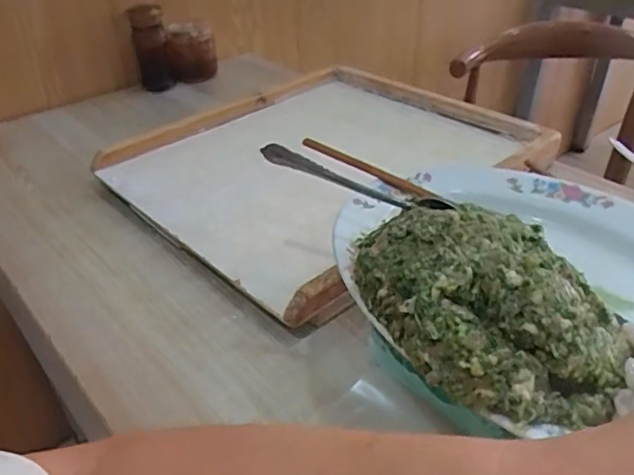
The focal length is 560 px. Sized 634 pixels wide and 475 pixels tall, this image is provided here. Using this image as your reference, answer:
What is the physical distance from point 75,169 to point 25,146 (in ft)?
0.387

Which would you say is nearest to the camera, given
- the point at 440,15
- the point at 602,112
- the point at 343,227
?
the point at 343,227

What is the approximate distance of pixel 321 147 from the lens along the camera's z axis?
1.591ft

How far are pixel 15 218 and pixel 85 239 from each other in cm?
11.0

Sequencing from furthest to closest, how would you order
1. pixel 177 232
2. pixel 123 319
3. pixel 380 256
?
pixel 177 232
pixel 123 319
pixel 380 256

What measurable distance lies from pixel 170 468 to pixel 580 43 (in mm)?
1179

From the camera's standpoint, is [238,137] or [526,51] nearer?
[238,137]

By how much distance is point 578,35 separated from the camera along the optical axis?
3.626 feet

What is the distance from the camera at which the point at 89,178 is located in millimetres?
676

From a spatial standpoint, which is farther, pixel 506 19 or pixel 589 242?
pixel 506 19

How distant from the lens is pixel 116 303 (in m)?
0.524

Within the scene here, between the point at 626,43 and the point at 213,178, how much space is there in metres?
0.946

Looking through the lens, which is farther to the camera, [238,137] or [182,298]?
[238,137]

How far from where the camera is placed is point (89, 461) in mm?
251

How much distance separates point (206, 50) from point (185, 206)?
1.302 ft

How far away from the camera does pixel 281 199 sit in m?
0.605

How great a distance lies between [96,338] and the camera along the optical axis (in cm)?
49.9

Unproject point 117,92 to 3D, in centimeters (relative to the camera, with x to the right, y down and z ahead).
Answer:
(-32.5, -23.6, 90.2)

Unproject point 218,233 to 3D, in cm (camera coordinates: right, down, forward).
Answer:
(-10.0, -0.4, 56.2)

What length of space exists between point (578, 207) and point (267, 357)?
28.5cm

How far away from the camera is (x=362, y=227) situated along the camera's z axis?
0.435 metres

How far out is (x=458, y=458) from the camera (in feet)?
0.603

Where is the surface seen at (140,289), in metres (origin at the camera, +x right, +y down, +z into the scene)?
(-0.170, 0.050, 0.533)
